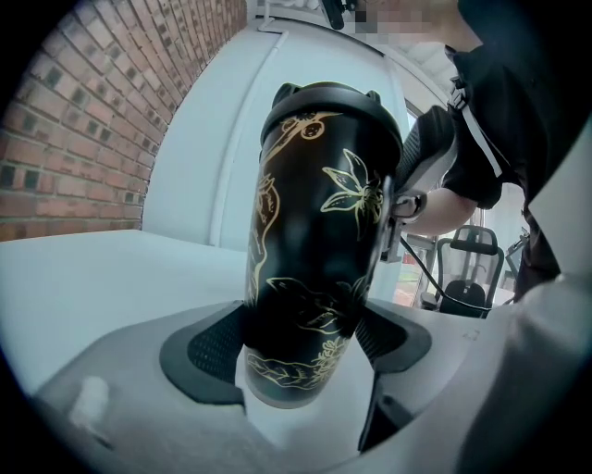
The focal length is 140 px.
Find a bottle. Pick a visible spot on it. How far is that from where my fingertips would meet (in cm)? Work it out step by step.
Where the fingertips would meet: at (308, 297), depth ≈ 11.0 cm
Bottle: at (314, 230), depth ≈ 6.8 cm
Ahead = object depth - fingertip depth = 6.8 - 11.0 = -4.2 cm
Right of the fingertips ≈ 0.0 cm
Down from the fingertips ≈ -5.5 cm
Distance = √(ahead² + right² + down²) = √((-4.2)² + 0.0² + (-5.5)²) = 6.9 cm
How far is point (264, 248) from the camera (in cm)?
7.6
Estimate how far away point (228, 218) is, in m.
0.534
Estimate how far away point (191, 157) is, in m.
0.477
